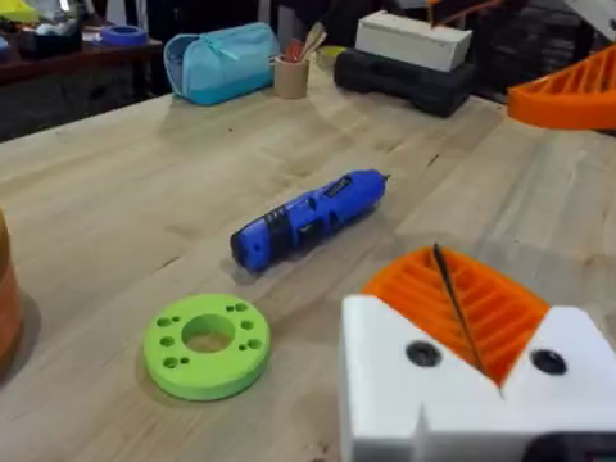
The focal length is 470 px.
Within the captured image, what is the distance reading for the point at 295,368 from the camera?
1.155ft

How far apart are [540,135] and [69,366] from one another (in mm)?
786

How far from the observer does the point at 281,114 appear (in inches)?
30.05

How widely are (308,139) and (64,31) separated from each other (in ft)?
2.945

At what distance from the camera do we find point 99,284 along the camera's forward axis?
1.340 feet

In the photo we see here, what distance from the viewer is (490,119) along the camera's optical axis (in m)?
0.845

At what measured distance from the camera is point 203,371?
0.320 metres

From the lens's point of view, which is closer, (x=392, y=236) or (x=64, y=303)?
(x=64, y=303)

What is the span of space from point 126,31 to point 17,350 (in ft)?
4.435

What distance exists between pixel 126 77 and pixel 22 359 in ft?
9.903

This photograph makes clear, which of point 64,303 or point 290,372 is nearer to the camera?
point 290,372

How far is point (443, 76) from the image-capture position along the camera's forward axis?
32.29 inches

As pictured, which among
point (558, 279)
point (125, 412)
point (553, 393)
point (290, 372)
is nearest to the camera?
point (553, 393)

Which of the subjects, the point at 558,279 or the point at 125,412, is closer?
the point at 125,412

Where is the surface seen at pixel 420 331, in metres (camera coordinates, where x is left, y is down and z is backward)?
(-0.029, 0.026, -0.118)

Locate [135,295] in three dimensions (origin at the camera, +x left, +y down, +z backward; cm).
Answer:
(14.6, 5.5, -40.1)

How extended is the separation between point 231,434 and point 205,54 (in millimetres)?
596

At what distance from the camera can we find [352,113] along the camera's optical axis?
0.800m

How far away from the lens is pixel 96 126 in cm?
65.7

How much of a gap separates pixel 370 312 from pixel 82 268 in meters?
0.368

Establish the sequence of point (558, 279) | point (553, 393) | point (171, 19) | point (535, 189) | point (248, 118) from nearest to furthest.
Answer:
1. point (553, 393)
2. point (558, 279)
3. point (535, 189)
4. point (248, 118)
5. point (171, 19)

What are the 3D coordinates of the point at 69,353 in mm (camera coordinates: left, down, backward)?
(174, 90, -347)

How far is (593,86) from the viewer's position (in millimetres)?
221
